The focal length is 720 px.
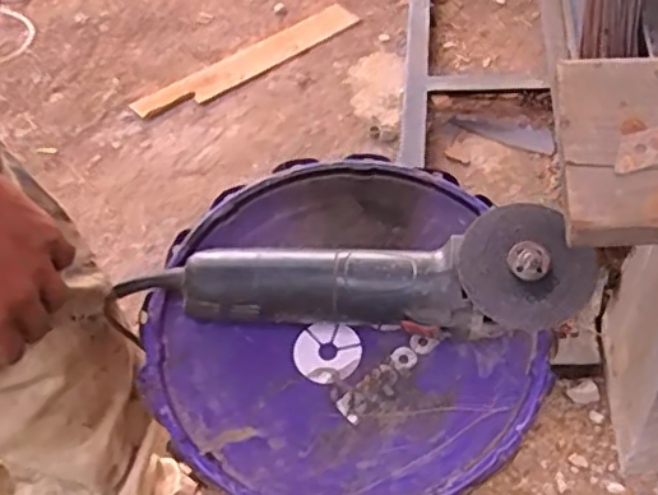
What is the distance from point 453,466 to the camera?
0.503 meters

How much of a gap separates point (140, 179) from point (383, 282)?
86.9cm

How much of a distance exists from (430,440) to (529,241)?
0.161 m

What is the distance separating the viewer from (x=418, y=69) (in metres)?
1.340

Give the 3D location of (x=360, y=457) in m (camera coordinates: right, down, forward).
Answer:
(0.025, 0.150, 0.518)

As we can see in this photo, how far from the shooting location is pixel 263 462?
1.710 ft

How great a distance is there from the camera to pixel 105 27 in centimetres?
158.6

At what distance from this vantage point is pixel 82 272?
2.219ft

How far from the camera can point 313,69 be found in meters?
1.409

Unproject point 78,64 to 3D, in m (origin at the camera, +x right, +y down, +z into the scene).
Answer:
(-0.439, -0.337, 1.516)

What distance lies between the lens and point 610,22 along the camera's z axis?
1.217 ft

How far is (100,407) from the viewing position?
0.736 meters

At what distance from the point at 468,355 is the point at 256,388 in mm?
158

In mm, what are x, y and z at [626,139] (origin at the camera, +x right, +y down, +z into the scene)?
(130, -48, 297)

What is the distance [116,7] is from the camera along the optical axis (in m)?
1.636
